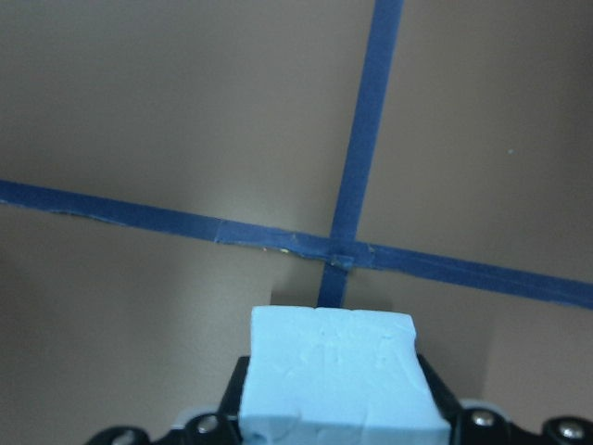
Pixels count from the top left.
- Tell me the distance between the camera and the surface at <6, 304>. In millimetres, please.
- around 191 millimetres
- Can you tell how far the surface at <536, 137> is from the camera, in millimetres?
- around 160 millimetres
- Are the camera and the surface at <44, 422> separated by more than 300 millimetres?
- no
- Depth of the surface at <211, 350> from the viewer, in millimetres?
- around 183 millimetres
- What is the distance between the camera and the surface at <107, 19>, in millimetres?
- around 173 millimetres
- Depth to the surface at <470, 275>, please. In millimetres, please.
- around 167 millimetres
